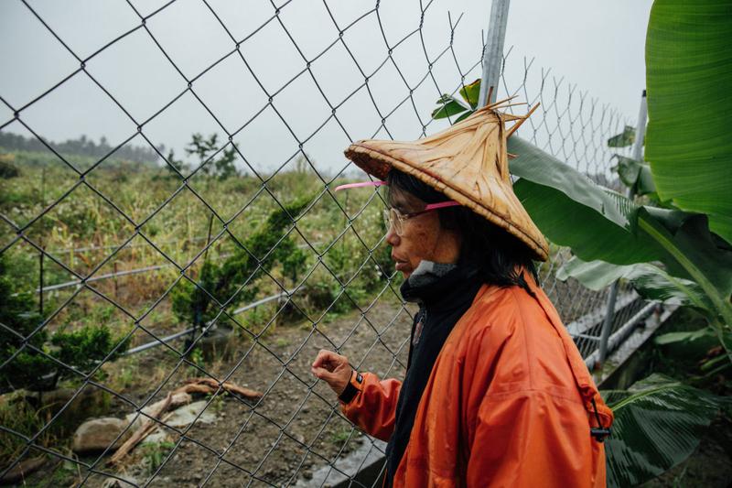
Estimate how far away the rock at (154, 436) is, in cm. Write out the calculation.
Edges: (141, 443), (168, 434)
Real size ≈ 17.2 cm
Apparent size = √((168 − 141)² + (443 − 434)²) = 28 px
Focal length ≈ 410 px
Depth = focal length × real size / apparent size = 410 × 17.2 / 28 = 251.9 cm
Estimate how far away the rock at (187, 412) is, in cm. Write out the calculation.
Edges: (164, 420), (215, 413)
Real size ≈ 34.3 cm
Apparent size = √((215 − 164)² + (420 − 413)²) = 51 px
Depth = focal length × real size / apparent size = 410 × 34.3 / 51 = 275.7 cm
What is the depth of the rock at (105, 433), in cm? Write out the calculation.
Edges: (72, 440), (132, 431)
Real size ≈ 35.7 cm
Apparent size = √((132 − 72)² + (440 − 431)²) = 61 px
Depth = focal length × real size / apparent size = 410 × 35.7 / 61 = 240.0 cm
